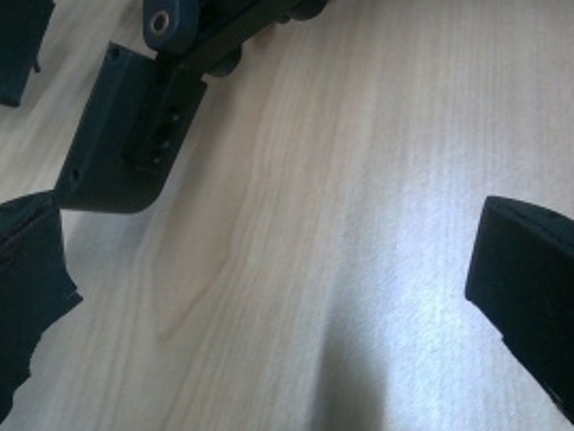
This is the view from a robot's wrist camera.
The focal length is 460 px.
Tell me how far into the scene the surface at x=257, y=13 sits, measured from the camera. 8.6 cm.
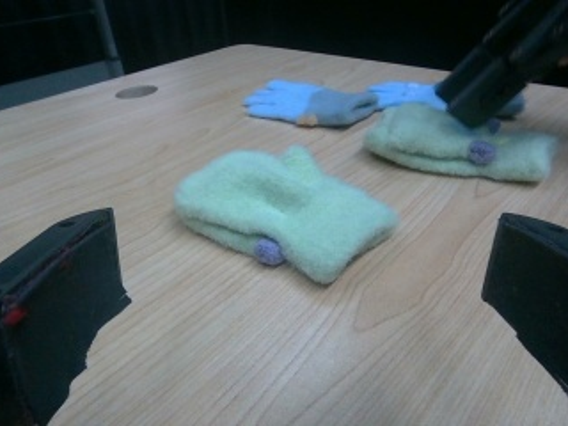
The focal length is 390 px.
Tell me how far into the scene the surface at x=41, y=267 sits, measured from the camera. 6.7 cm.
